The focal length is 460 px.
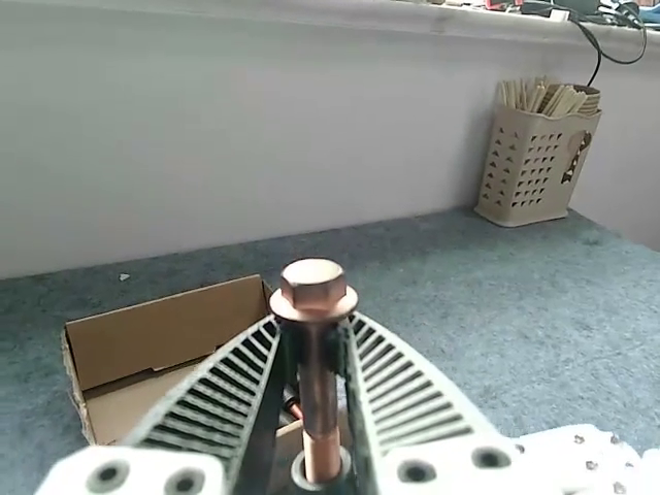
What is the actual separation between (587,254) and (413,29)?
14.02 inches

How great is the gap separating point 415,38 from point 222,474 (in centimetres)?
55.3

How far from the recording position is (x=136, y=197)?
472mm

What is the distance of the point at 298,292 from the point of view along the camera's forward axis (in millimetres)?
117

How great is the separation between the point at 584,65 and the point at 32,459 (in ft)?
2.609

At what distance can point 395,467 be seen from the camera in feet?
0.240

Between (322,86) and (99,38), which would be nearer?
(99,38)

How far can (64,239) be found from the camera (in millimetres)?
457

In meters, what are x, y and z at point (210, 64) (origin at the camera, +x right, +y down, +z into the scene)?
(-0.114, -0.174, 0.448)

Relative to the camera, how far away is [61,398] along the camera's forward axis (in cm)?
32.4

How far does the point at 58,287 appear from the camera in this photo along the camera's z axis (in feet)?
1.421

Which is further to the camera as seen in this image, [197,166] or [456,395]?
[197,166]

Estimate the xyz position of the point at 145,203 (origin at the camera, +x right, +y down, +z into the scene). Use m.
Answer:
(-0.188, -0.044, 0.479)

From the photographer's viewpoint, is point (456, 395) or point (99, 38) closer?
point (456, 395)

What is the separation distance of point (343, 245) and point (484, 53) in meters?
0.305

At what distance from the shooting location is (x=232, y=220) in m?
0.534

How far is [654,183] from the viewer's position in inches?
35.02
